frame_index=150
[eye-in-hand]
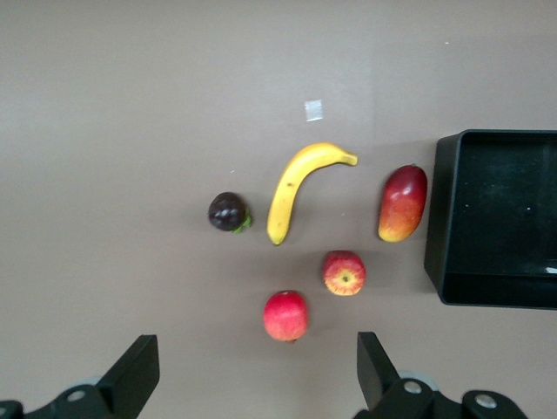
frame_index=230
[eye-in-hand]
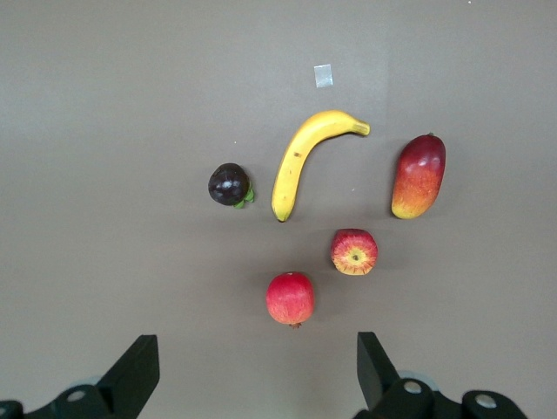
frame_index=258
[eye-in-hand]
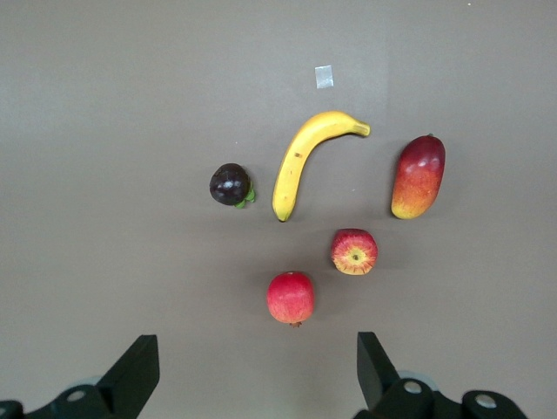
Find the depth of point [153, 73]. about 20.0 in
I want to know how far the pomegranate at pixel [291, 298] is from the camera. about 19.6 in
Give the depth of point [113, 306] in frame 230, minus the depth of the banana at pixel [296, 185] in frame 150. 3.2 in
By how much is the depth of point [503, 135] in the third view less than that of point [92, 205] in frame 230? 3.0 in
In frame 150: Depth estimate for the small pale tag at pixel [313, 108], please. about 20.6 in
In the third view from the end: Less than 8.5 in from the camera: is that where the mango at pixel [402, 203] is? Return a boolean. false
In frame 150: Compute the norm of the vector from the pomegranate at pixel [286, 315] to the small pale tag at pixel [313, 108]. about 12.9 in
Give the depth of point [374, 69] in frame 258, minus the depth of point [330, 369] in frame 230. -4.1 in
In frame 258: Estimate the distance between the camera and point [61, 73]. about 20.5 in
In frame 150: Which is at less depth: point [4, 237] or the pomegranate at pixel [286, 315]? the pomegranate at pixel [286, 315]
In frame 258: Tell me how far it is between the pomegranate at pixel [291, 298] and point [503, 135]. about 15.3 in
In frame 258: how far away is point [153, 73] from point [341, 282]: about 17.3 in
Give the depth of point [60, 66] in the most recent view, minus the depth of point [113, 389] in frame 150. 16.0 in
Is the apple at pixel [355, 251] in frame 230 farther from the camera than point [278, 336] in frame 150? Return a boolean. false
